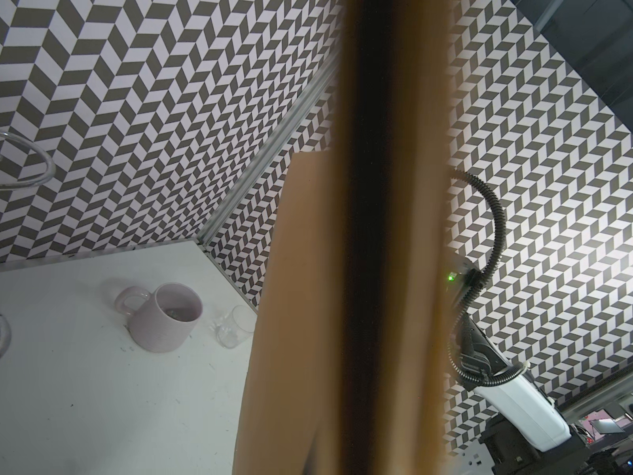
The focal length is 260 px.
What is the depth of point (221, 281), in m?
0.749
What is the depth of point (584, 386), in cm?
66.0
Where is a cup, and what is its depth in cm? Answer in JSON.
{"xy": [165, 319], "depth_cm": 46.9}
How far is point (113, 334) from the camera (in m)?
0.470
